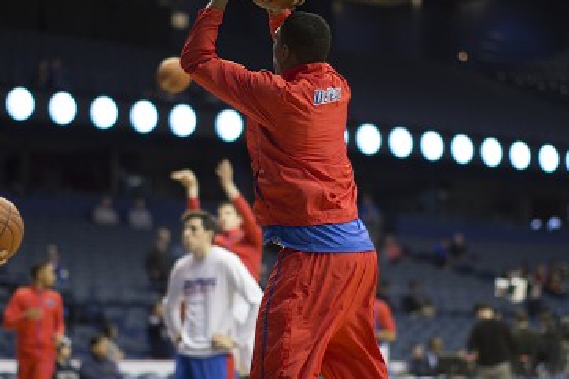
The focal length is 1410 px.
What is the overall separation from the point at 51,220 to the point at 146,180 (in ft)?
16.9

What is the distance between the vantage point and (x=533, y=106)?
34269 millimetres

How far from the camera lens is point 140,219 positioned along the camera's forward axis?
27.8 metres

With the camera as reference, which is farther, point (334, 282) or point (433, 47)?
point (433, 47)

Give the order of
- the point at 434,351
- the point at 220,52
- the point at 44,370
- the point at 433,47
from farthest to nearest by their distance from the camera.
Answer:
1. the point at 433,47
2. the point at 220,52
3. the point at 434,351
4. the point at 44,370

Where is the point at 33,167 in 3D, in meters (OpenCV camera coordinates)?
(-5.31, -0.46, 29.95)

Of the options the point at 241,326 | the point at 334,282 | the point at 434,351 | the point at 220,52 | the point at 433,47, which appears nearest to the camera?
the point at 334,282

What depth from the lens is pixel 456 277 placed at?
94.2 feet

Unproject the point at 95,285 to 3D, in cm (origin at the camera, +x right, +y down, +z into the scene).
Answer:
(-308, 156, 2296)

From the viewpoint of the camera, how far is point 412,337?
2443cm

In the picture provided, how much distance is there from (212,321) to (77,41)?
20.8 m

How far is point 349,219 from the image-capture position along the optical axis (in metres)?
5.38

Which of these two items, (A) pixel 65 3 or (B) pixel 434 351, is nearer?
(B) pixel 434 351

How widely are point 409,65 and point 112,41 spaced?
8.18 meters

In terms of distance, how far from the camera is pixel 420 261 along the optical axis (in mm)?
30094

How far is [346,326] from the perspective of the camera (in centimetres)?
529

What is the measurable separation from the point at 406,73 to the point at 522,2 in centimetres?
548

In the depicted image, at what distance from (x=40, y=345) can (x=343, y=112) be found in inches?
409

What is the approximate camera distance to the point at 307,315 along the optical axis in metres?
5.13

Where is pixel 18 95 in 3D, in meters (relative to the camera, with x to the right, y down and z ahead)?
(-4.57, -1.62, 24.32)

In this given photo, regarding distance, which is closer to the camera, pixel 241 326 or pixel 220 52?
pixel 241 326

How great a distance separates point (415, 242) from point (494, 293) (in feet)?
11.5

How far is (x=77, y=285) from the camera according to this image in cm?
2296
